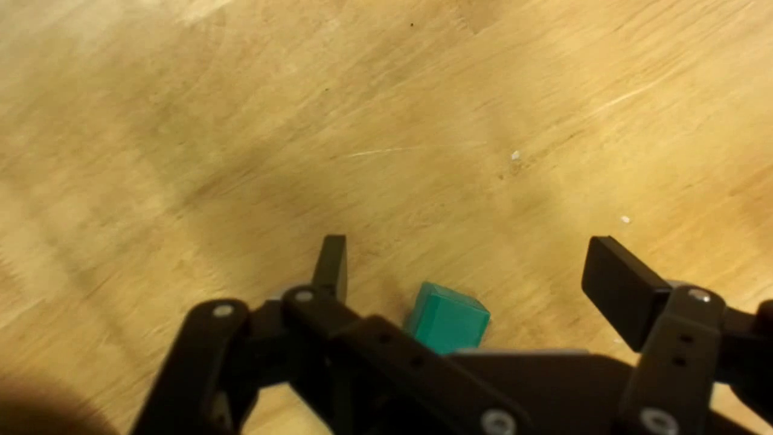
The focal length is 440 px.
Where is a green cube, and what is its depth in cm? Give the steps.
Pixel: (447, 324)
Opposite edges: (414, 308), (482, 336)
Apparent span = √((482 − 414)² + (336 − 308)²) = 74 px
Physical span ≈ 3.8 cm
Depth = focal length × physical span / apparent span = 440 × 3.8 / 74 = 22.6 cm
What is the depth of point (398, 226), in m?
0.252
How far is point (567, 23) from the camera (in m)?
0.250
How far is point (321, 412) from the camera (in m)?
0.106
